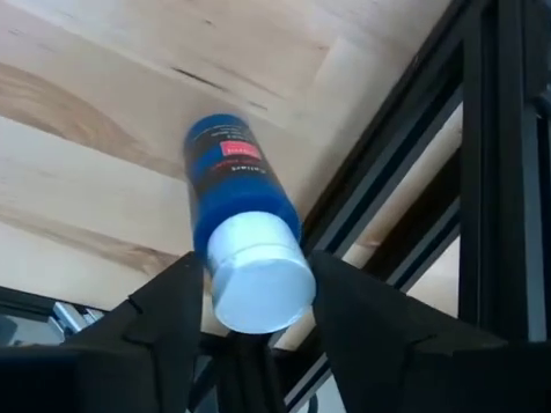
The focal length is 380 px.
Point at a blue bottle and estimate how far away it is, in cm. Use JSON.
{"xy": [244, 214], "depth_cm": 10.8}
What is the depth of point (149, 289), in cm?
7.9
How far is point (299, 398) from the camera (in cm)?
26.3
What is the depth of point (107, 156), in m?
0.18
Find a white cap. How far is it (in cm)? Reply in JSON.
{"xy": [259, 270], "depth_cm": 9.5}
